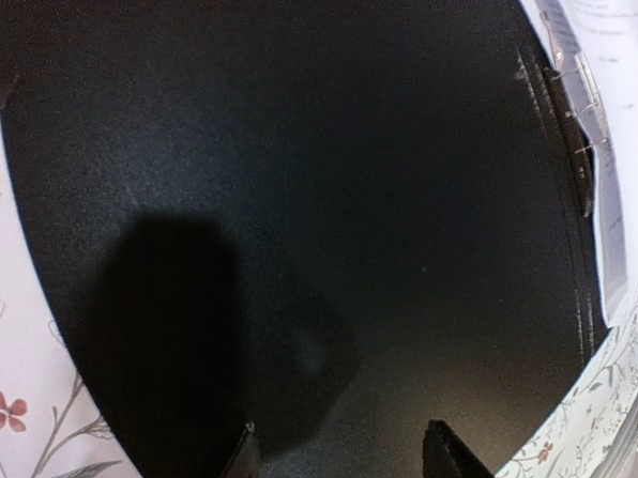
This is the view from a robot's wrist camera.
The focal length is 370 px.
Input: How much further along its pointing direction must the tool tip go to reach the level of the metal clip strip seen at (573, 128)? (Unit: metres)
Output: Something like 0.149 metres.
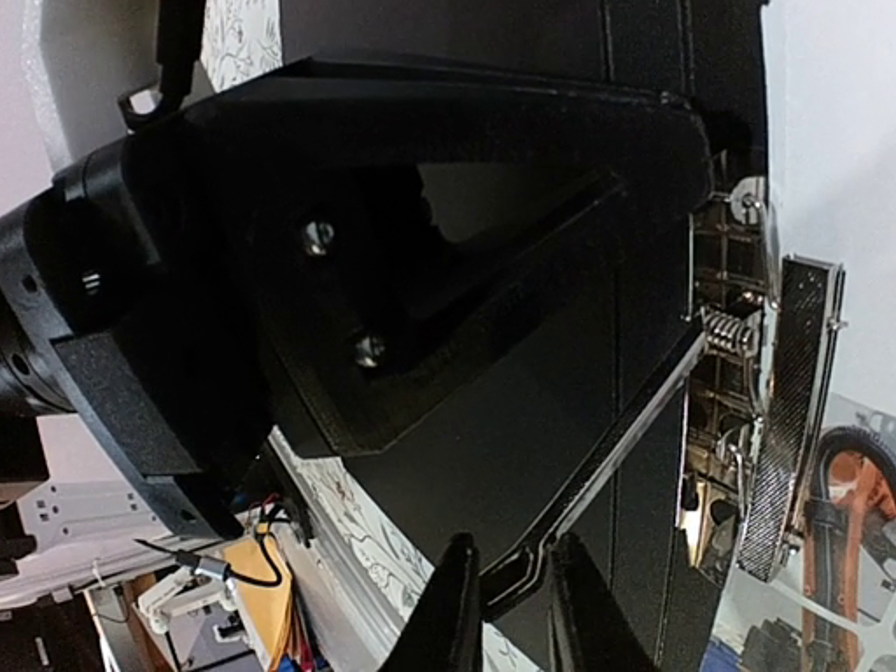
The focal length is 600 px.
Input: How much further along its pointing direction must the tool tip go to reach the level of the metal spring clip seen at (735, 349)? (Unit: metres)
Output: Something like 0.028 metres.
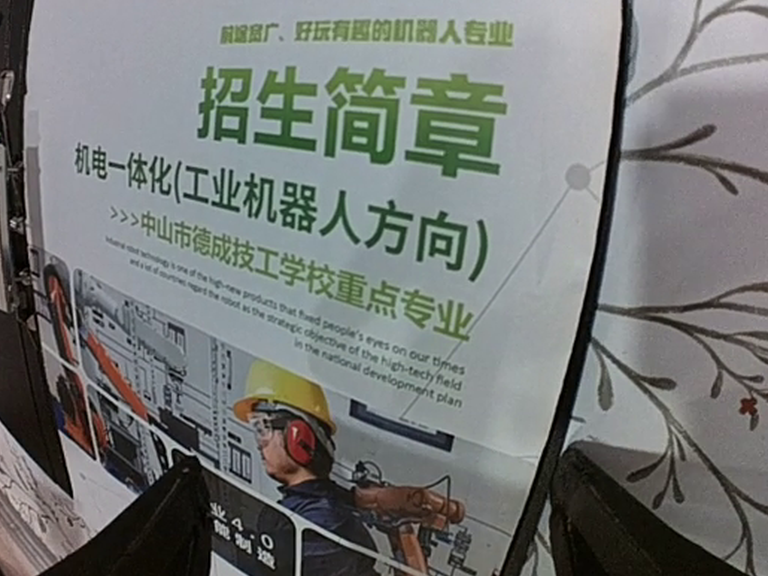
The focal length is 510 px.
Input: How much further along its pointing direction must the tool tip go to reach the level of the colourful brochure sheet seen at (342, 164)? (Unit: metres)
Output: Something like 0.038 metres.
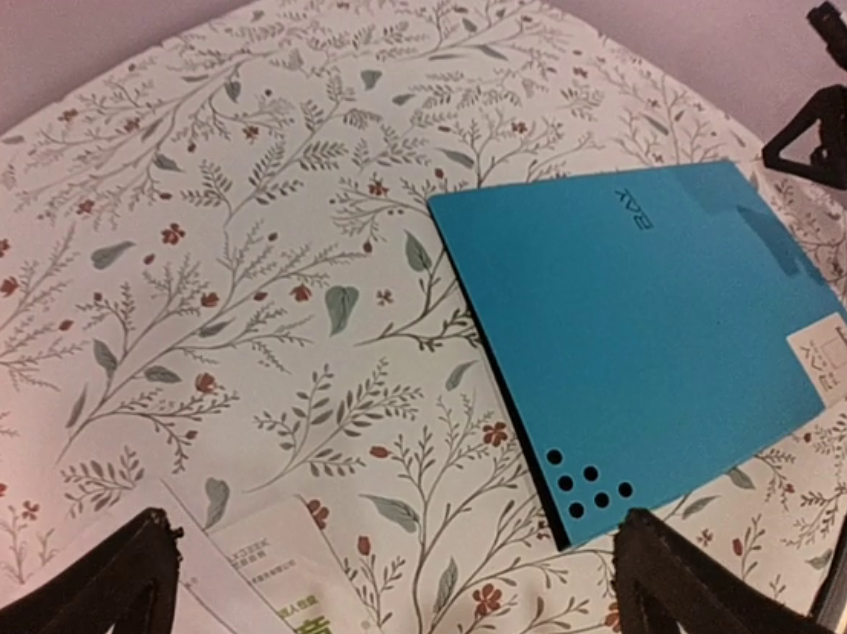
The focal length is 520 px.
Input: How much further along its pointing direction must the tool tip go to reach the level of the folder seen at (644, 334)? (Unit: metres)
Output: Something like 0.189 metres.
